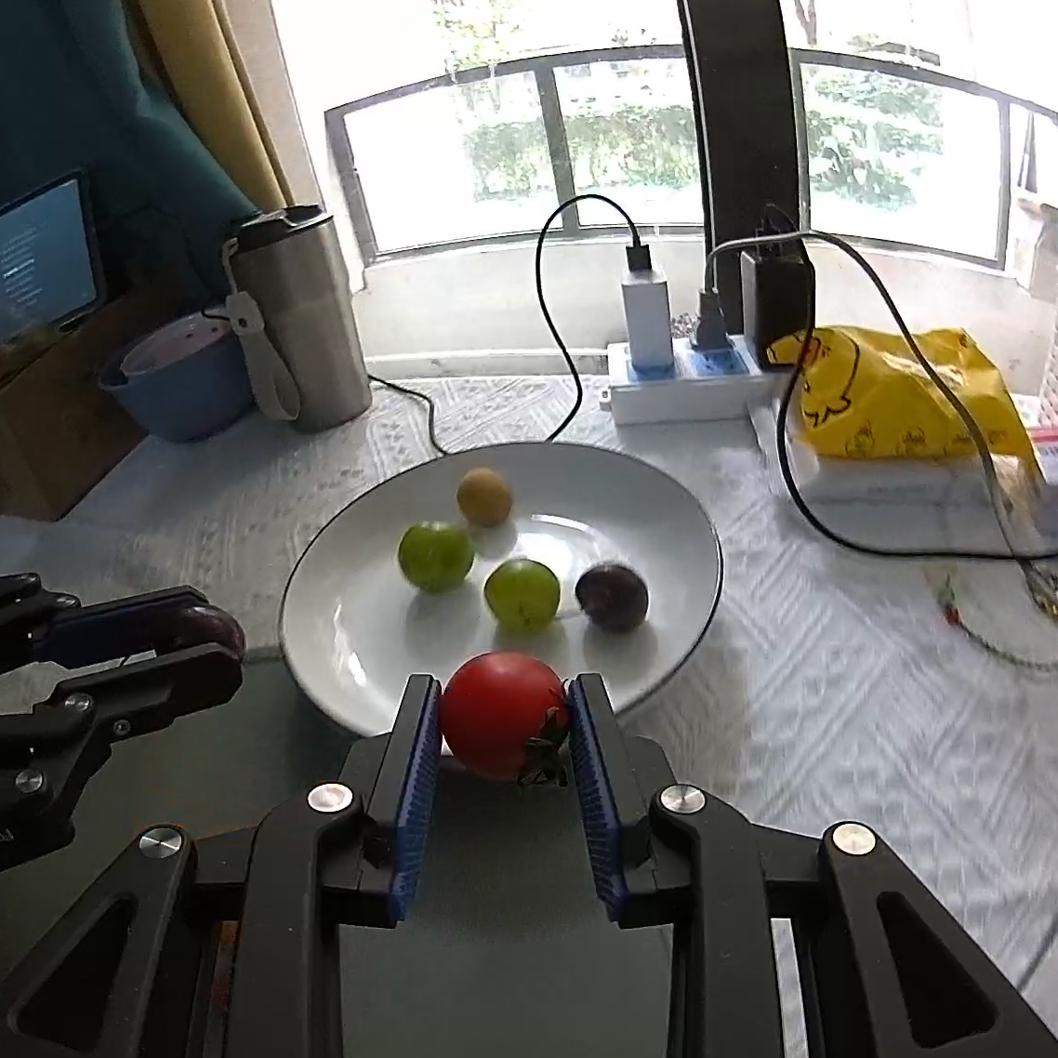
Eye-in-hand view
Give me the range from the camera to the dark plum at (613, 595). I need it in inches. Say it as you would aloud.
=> Eight inches
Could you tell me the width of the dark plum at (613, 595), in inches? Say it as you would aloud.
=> One inch
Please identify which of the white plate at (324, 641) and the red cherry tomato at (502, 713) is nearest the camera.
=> The red cherry tomato
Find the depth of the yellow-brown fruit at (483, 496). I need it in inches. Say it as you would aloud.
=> Eleven inches
